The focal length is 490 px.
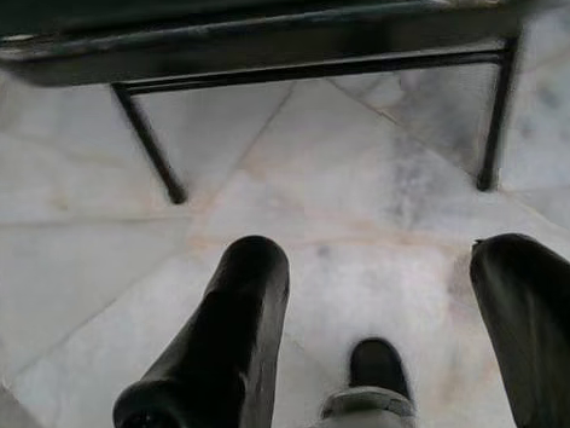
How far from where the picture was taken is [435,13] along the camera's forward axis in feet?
0.794

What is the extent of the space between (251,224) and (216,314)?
1.987ft

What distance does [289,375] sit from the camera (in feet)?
2.090

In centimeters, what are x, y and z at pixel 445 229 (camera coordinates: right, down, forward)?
(20.7, 2.0, 61.9)

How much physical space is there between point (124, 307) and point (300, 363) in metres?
0.265

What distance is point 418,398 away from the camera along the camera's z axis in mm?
599

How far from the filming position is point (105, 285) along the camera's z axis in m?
0.715

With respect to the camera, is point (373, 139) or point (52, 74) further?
point (373, 139)

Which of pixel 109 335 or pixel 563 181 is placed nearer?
pixel 563 181

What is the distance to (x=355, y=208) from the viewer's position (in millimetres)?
646

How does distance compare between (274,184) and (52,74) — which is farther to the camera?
(274,184)

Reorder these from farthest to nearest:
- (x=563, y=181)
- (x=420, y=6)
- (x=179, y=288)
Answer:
(x=179, y=288) > (x=563, y=181) > (x=420, y=6)

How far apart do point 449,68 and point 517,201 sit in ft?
0.646

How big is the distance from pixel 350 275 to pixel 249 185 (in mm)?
188

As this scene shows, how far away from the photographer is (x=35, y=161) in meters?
0.789

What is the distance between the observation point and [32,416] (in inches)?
28.25

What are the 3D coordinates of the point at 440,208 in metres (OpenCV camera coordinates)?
(0.202, -0.007, 0.623)

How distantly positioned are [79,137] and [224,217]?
279 mm

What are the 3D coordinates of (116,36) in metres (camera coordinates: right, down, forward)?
(-0.092, -0.097, 0.270)

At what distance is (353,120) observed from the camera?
664 millimetres

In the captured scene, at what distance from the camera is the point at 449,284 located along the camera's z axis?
60.9cm

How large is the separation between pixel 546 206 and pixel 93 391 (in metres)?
0.664

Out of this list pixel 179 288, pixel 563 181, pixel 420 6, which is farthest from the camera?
pixel 179 288
